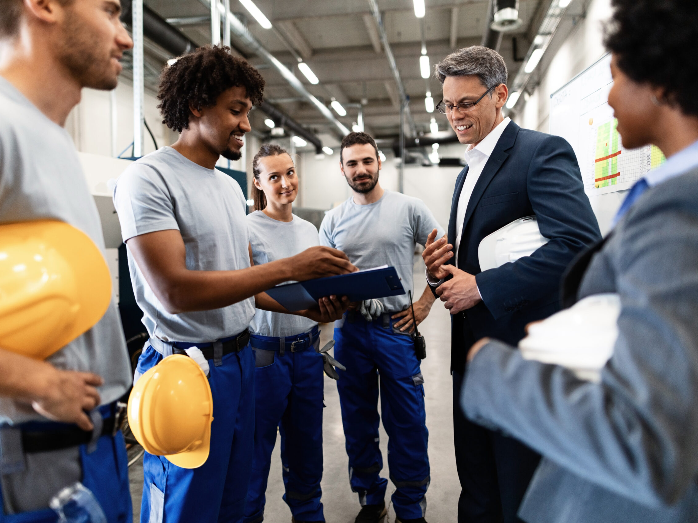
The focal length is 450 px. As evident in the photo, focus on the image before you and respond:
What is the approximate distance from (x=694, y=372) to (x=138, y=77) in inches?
140

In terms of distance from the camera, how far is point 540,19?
7409 millimetres

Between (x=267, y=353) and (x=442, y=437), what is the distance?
5.79 ft

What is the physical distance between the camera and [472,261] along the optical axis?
1.64 metres

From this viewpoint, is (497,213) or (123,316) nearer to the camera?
(497,213)

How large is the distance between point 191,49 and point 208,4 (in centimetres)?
136

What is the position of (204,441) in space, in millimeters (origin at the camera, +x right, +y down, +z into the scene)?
(-440, 546, 1377)

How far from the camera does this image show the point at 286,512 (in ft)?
8.20

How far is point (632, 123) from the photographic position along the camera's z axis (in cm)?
67

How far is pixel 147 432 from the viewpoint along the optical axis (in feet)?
4.06

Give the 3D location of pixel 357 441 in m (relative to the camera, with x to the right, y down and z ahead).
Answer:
(0.05, 0.96, 2.42)

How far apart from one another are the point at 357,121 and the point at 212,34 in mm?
9785

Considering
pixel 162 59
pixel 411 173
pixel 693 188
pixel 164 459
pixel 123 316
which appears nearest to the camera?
pixel 693 188

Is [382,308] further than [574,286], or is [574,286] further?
[382,308]

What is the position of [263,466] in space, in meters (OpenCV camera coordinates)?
(-0.42, 0.99, 2.20)

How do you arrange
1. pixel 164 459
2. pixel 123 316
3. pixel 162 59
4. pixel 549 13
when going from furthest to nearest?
pixel 162 59 → pixel 549 13 → pixel 123 316 → pixel 164 459

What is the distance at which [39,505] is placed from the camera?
82cm

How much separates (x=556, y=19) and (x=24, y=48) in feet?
20.6

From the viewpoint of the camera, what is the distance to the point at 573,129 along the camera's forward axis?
139 inches

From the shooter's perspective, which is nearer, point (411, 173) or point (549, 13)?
point (549, 13)

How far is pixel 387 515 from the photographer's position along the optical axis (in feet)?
7.98

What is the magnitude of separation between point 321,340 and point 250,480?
3978 millimetres

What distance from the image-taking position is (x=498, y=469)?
1.50m
